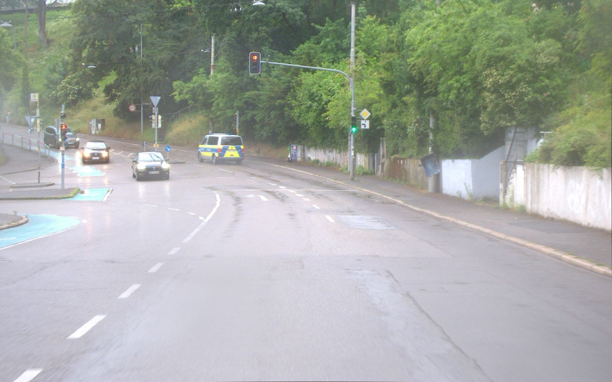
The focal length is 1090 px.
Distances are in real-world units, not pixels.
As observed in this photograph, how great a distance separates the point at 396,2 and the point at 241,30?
36.6 feet

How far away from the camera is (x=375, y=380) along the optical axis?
7.79m

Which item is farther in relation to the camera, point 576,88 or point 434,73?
point 434,73

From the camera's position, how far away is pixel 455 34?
36781mm

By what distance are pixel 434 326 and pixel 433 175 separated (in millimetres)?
36720

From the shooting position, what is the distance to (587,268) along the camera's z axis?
16712 millimetres

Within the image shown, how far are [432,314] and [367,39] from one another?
62833mm

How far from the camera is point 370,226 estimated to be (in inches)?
1032

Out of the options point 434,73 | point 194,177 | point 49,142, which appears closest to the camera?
point 434,73

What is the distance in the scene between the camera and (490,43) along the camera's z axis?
115ft

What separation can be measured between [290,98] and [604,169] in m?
48.4

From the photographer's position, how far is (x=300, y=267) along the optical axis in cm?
1612

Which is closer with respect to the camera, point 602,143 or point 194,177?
point 602,143

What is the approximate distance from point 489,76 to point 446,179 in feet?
21.3

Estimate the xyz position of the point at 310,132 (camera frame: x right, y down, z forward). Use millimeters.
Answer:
(432, -3612, 72949)

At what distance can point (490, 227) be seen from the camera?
25267 millimetres

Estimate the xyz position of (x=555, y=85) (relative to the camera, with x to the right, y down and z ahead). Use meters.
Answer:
(7.86, -3.16, 34.10)

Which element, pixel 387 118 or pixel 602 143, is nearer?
pixel 602 143

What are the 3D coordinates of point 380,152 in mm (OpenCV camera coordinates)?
(4105, -1827, 58438)

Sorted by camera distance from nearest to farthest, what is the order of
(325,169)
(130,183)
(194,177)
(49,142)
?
(130,183), (194,177), (325,169), (49,142)

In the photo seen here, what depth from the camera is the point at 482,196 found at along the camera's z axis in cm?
3825

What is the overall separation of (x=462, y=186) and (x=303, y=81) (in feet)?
98.4

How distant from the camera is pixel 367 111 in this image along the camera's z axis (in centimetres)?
5730
